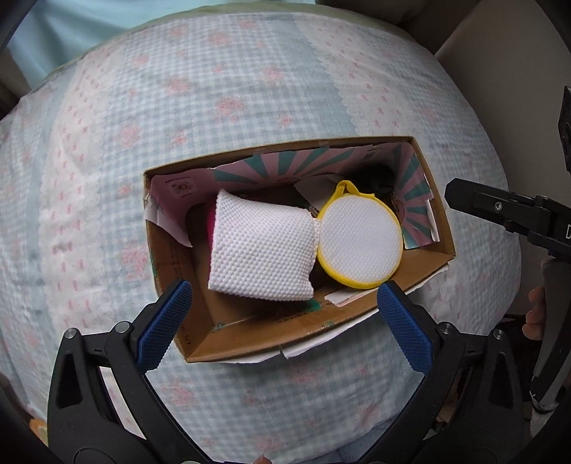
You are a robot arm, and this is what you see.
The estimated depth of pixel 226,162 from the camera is 7.3 inches.
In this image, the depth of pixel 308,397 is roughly 9.1 inches.
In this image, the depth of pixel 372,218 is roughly 8.8 inches.
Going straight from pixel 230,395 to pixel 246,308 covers 5.2 inches.
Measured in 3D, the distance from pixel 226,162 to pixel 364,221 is 5.9 inches.
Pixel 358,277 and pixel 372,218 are 2.6 inches apart.
